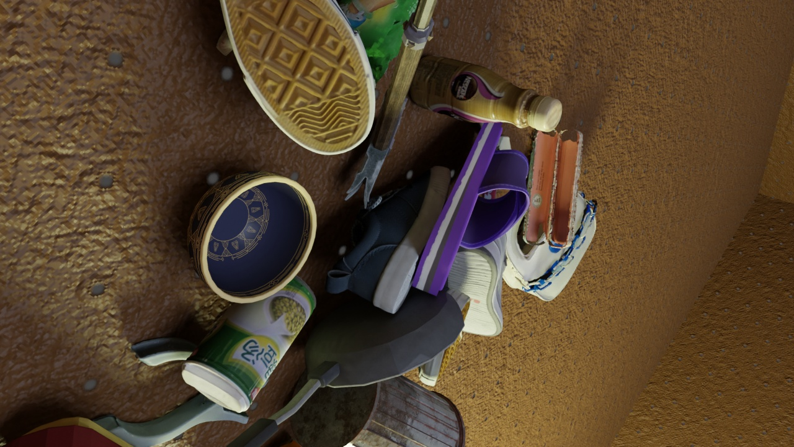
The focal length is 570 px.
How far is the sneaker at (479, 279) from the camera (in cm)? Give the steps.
Opposite edges: (497, 238), (494, 336)
True size parallel to the image plane ≈ 14.2 cm
Size in the image = √((497 − 494)² + (336 − 238)²) = 98 px
Depth = focal length × true size ÷ size in the image = 570 × 14.2 ÷ 98 = 82.6 cm
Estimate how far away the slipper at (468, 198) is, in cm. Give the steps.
Opposite edges: (501, 124), (421, 290)
True size parallel to the image plane ≈ 21.1 cm
Size in the image = √((501 − 421)² + (290 − 124)²) = 184 px
Depth = focal length × true size ÷ size in the image = 570 × 21.1 ÷ 184 = 65.4 cm
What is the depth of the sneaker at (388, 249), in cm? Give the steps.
Opposite edges: (437, 166), (379, 309)
True size parallel to the image plane ≈ 17.0 cm
Size in the image = √((437 − 379)² + (309 − 166)²) = 154 px
Depth = focal length × true size ÷ size in the image = 570 × 17.0 ÷ 154 = 62.9 cm
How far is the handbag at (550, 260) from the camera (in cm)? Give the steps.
Opposite edges: (582, 192), (525, 292)
True size parallel to the image plane ≈ 19.2 cm
Size in the image = √((582 − 525)² + (292 − 192)²) = 115 px
Depth = focal length × true size ÷ size in the image = 570 × 19.2 ÷ 115 = 95.2 cm
